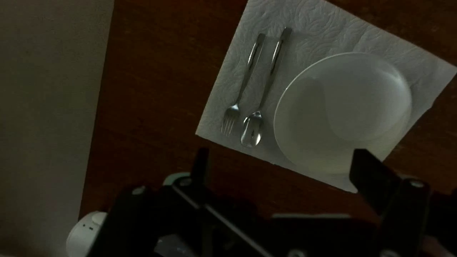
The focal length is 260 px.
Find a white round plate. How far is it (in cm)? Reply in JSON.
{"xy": [342, 110], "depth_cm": 45.2}
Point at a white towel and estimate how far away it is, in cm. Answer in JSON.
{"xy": [314, 28], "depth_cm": 39.1}
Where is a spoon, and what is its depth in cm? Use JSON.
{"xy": [251, 130], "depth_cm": 46.2}
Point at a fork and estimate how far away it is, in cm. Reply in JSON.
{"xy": [231, 116], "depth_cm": 45.2}
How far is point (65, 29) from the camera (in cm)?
110.8
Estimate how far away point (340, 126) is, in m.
0.466
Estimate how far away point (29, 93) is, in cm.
124.8
